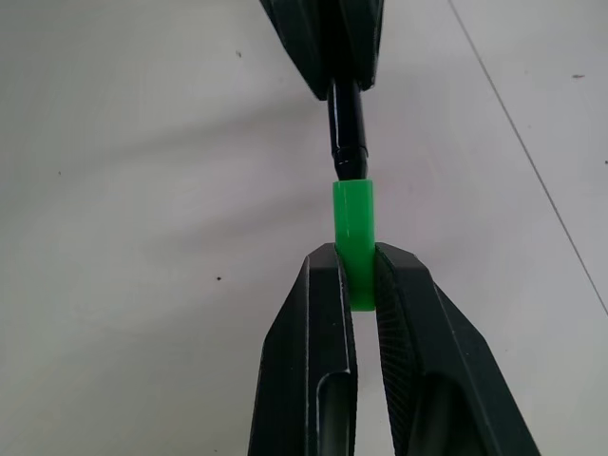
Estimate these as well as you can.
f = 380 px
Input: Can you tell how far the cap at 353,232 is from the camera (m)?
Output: 0.095 metres
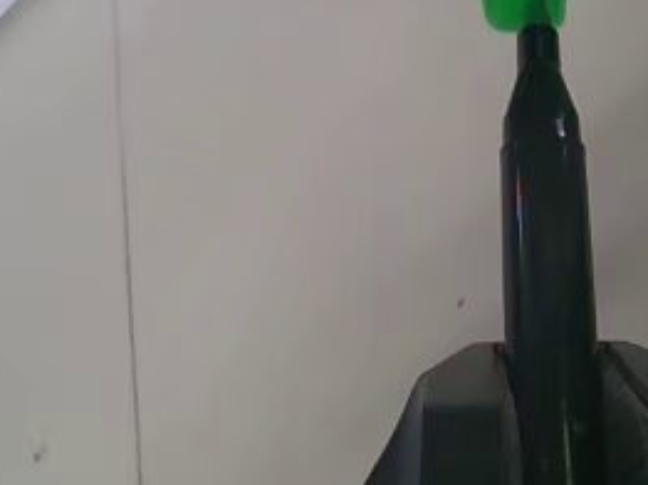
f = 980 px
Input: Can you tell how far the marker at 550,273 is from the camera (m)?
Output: 0.094 metres
